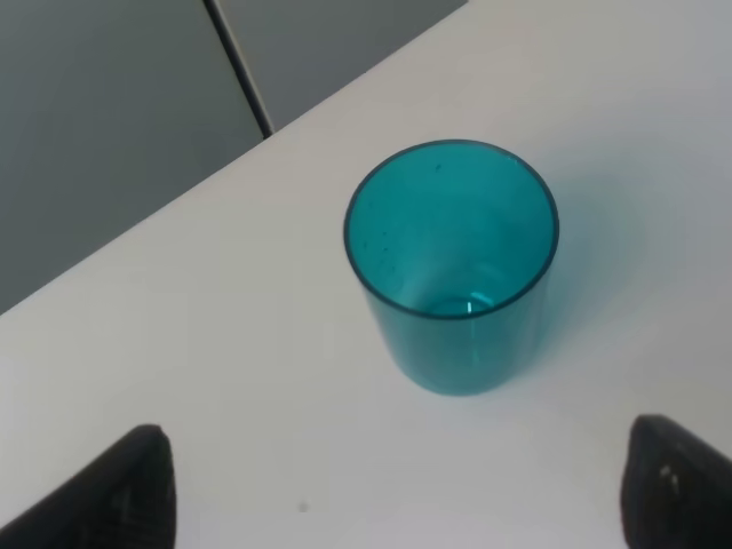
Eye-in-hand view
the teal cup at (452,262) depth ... 305 millimetres
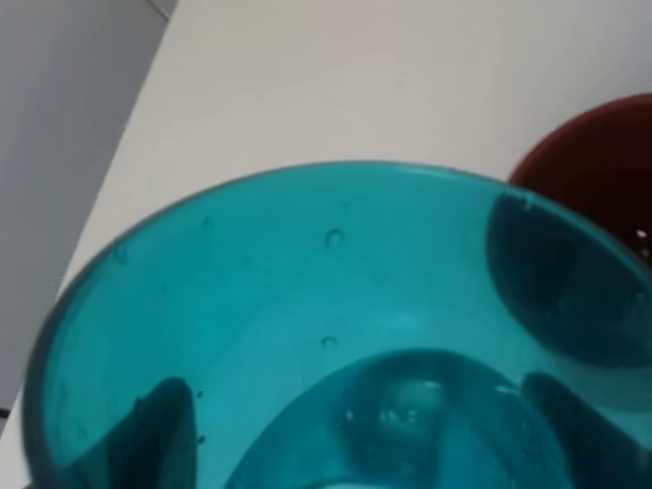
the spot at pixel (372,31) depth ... 383 millimetres
